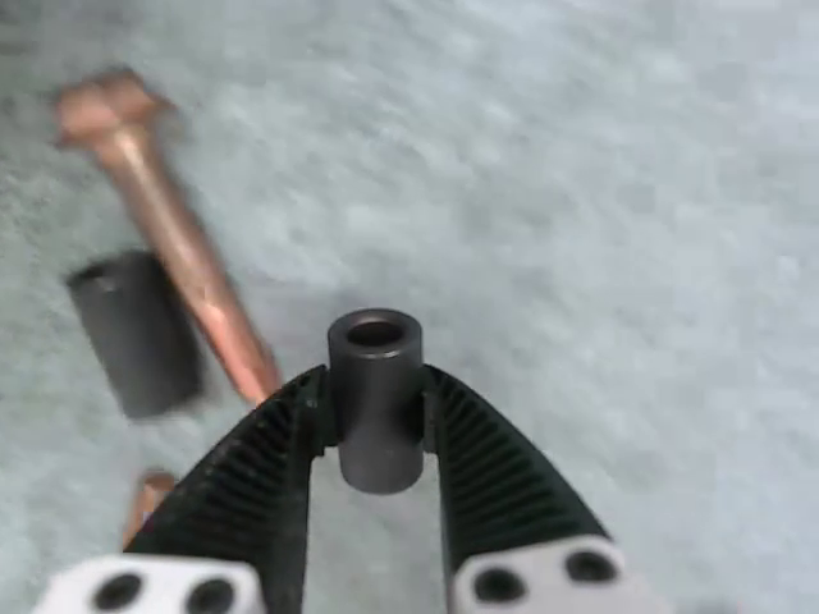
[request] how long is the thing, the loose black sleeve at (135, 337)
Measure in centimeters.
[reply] 3.7 centimeters
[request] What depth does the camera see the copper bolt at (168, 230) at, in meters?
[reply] 0.117 meters
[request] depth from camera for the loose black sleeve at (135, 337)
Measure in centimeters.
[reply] 12.1 centimeters
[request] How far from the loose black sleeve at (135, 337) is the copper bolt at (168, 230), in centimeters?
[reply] 2.3 centimeters
